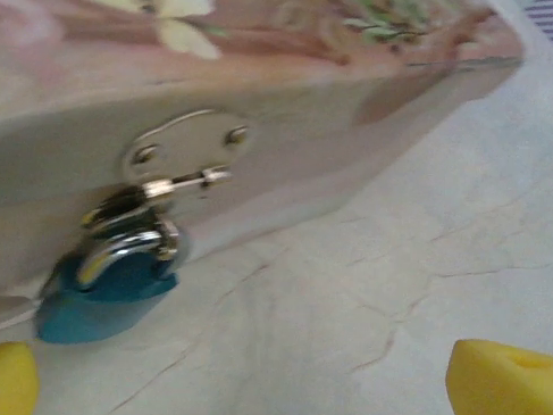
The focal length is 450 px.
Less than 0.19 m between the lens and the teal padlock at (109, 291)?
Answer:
yes
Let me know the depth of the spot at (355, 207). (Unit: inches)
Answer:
7.7 in
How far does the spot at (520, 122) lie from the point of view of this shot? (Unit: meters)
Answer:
0.334 m
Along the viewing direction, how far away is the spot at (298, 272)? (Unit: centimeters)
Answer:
16.1 cm
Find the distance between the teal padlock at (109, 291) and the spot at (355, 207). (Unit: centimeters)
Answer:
12.6 cm
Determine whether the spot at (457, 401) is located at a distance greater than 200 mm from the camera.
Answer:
no
